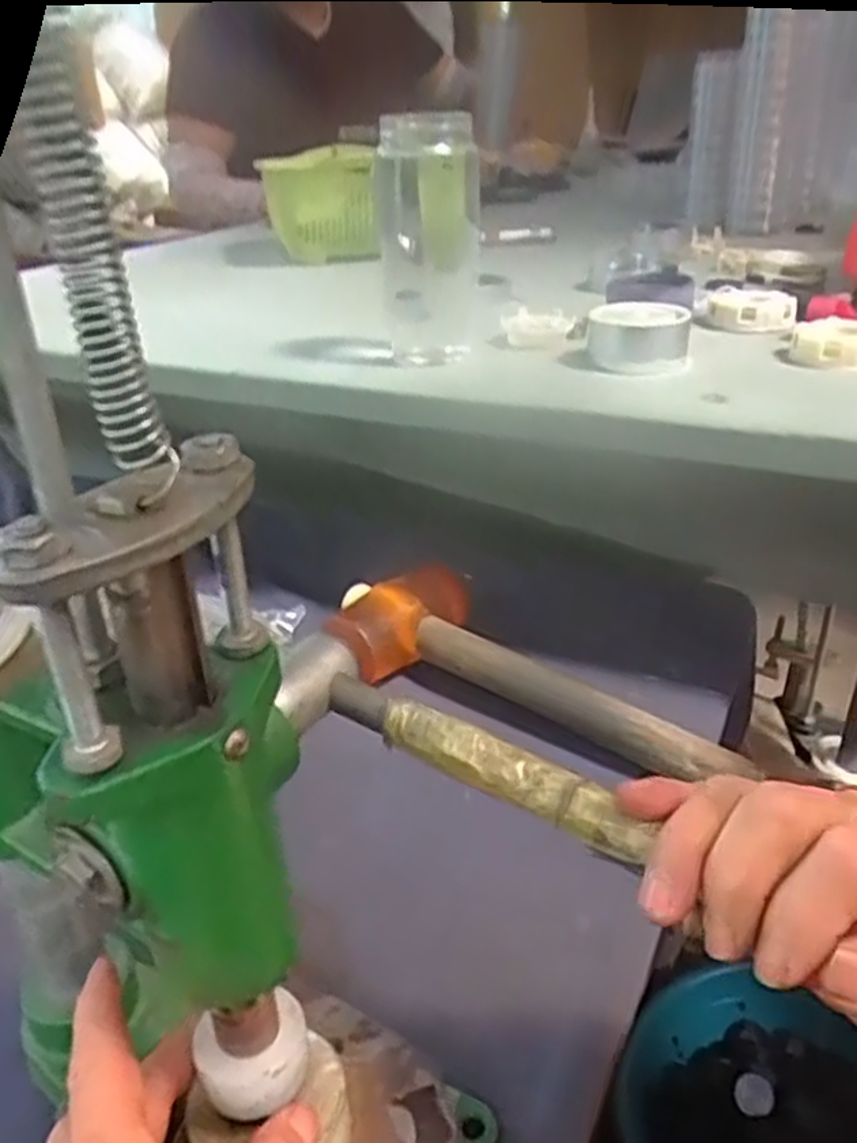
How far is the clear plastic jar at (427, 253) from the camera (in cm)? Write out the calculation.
Edges: (427, 112), (427, 365)
True size ≈ 17.9 cm
Size in pixels = 365 − 112 = 253 px
Focal length ≈ 910 px
Distance = focal length × true size / size in pixels = 910 × 17.9 / 253 = 64.4 cm
